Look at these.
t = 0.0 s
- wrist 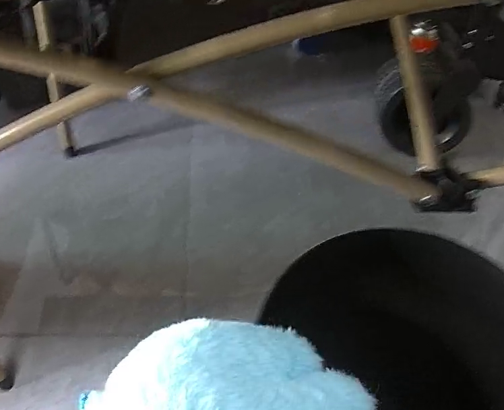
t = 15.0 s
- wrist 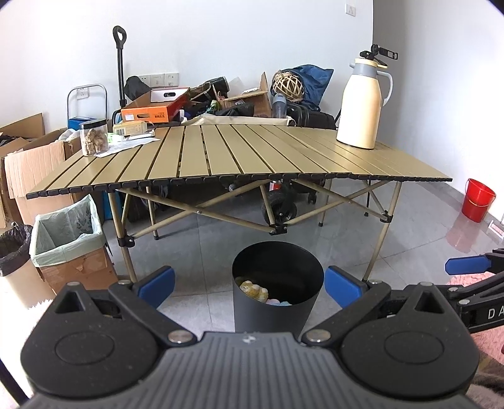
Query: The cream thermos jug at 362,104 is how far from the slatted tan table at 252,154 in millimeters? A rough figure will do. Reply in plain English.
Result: 437 millimeters or so.
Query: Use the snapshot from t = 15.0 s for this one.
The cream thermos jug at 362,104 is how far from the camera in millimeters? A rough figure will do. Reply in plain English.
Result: About 656 millimeters from the camera.
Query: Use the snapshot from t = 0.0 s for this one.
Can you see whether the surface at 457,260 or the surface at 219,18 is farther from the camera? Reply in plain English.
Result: The surface at 219,18, it's more distant.
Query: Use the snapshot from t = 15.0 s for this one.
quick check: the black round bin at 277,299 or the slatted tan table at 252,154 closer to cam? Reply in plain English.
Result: The slatted tan table is closer.
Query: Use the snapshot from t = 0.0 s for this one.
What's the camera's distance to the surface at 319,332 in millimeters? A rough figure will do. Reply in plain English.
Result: Depth: 405 millimeters.
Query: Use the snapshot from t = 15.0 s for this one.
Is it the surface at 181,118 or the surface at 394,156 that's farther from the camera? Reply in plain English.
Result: The surface at 181,118 lies farther out.
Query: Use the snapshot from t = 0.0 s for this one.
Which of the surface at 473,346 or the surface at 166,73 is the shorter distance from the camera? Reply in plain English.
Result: The surface at 166,73, I think.
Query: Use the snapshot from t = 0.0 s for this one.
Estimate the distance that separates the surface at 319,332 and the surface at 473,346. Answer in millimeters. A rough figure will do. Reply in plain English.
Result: Somewhere around 132 millimeters.
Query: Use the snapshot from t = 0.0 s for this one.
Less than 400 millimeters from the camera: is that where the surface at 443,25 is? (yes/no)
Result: No.
